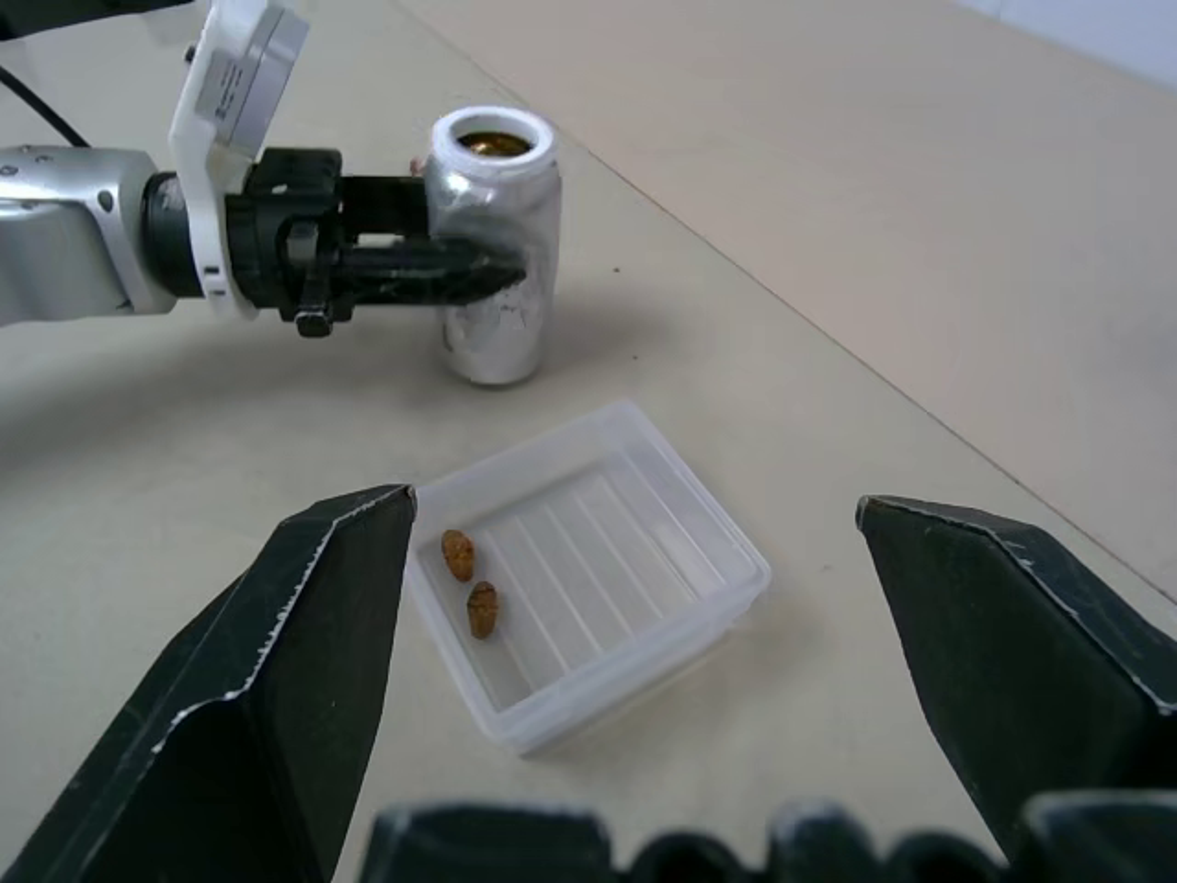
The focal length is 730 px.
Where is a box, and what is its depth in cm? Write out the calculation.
Position in the image: (607, 569)
Opposite edges: (434, 642), (709, 495)
Apparent span = √((709 - 434)² + (642 - 495)²) = 312 px
True span ≈ 11.7 cm
Depth = focal length · true span / apparent span = 730 · 11.7 / 312 = 27.4 cm
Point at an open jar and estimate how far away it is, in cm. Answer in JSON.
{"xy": [497, 341], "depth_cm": 31.2}
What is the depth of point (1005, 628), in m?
0.072
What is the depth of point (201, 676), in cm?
5.9
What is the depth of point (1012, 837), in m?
0.071
